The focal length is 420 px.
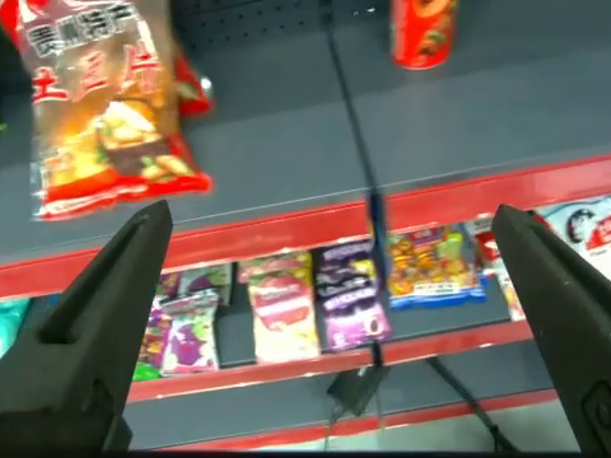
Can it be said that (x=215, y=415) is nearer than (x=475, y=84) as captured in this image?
No

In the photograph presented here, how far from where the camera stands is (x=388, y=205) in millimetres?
386

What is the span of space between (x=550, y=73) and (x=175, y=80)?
409 millimetres

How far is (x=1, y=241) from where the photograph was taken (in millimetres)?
430

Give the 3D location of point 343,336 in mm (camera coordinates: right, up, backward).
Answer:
(66, -187, -721)

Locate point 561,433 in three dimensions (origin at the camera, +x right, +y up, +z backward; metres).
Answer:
(0.639, -0.509, -1.027)

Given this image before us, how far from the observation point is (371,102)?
0.461 meters

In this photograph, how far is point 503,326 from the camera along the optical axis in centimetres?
71.0

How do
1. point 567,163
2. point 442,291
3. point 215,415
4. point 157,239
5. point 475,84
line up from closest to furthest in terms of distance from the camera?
point 157,239 < point 567,163 < point 475,84 < point 442,291 < point 215,415

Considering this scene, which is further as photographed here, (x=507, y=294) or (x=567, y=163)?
(x=507, y=294)

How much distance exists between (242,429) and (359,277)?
1.738ft

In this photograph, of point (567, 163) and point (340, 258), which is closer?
point (567, 163)

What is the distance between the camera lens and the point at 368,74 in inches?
19.28

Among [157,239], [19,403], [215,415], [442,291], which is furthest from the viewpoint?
[215,415]

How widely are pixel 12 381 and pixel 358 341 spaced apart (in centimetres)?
68.2

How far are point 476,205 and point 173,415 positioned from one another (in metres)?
0.957

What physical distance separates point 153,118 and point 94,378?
0.368 metres

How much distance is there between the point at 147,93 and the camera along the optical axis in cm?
40.4

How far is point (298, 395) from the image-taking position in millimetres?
1031

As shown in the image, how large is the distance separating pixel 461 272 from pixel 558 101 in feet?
1.241

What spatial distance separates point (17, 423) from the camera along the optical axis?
0.196 feet

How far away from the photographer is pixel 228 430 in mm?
1013

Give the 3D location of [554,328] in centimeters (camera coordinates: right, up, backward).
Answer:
(5.7, -2.3, -9.4)
